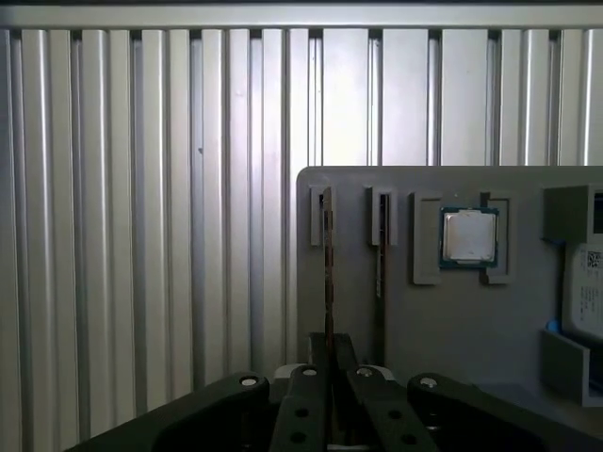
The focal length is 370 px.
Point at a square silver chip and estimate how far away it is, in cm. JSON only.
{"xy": [469, 228], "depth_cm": 22.8}
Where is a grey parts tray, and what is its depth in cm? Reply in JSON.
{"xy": [467, 325], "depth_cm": 24.3}
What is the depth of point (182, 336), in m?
0.25
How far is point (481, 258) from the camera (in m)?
0.23
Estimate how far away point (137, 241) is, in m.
0.25
